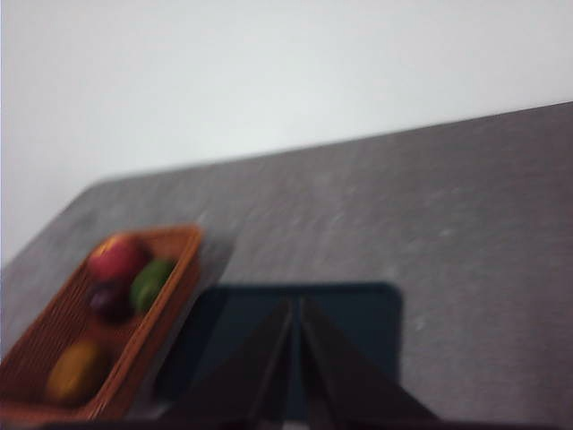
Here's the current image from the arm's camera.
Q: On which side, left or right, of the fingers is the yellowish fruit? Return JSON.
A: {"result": "left"}
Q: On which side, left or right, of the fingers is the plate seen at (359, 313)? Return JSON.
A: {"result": "right"}
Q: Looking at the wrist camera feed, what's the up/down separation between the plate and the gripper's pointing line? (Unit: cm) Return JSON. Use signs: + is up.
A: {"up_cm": -19.2}
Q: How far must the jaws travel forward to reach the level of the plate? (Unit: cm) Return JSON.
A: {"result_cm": 27.1}
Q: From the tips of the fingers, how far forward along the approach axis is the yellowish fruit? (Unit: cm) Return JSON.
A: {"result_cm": 34.7}
